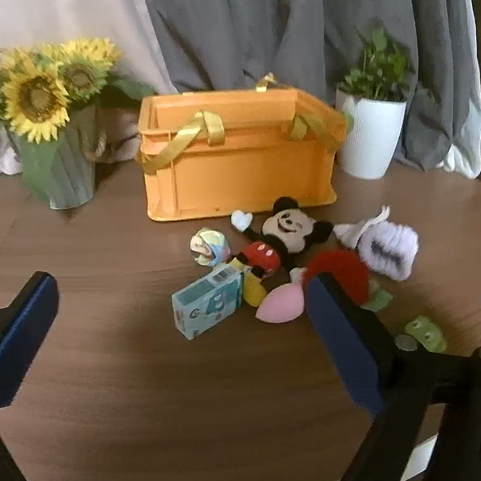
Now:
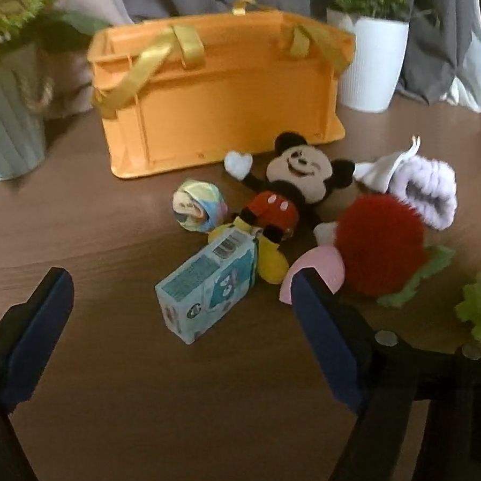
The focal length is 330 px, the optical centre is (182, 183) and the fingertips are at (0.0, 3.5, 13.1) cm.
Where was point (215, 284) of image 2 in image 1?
[210, 298]
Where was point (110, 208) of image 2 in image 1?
[143, 242]
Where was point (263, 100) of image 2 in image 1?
[268, 171]
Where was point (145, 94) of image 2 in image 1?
[178, 160]
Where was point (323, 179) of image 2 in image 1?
[303, 235]
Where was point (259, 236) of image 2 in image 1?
[246, 272]
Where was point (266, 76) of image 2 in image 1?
[271, 153]
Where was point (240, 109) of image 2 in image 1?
[250, 176]
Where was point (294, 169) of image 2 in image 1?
[282, 227]
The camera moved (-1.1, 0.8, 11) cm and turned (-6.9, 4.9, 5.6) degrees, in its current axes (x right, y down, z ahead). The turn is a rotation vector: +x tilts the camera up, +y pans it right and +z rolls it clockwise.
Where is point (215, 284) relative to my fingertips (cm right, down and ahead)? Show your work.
In image 1: (210, 298)
Lens distortion: too large to triangulate
Depth ≈ 18.9 cm
Right of the camera ≈ 2.0 cm
Down from the camera ≈ 6.0 cm
Offset = (right, down, depth) − fingertips = (2.0, 6.0, 18.9) − (0.0, 3.5, 13.1) = (2.0, 2.5, 5.8) cm
Between the fingers? no
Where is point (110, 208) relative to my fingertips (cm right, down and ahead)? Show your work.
In image 1: (143, 242)
Lens distortion: small
Without the rotation = (143, 242) rotated by (6.9, -4.9, -5.6) degrees = (119, 207)
Shift in x = 119 − 110 = 9 px, too small to triangulate
Depth ≈ 33.0 cm
Right of the camera = (x − centre x) × depth ÷ focal length = (110 − 182) × 33.0 ÷ 330 = -7.2 cm
Down from the camera = (y − centre y) × depth ÷ focal length = (208 − 183) × 33.0 ÷ 330 = 2.5 cm
Offset = (right, down, depth) − fingertips = (-7.2, 2.5, 33.0) − (0.0, 3.5, 13.1) = (-7.2, -1.0, 19.9) cm
Between the fingers? no
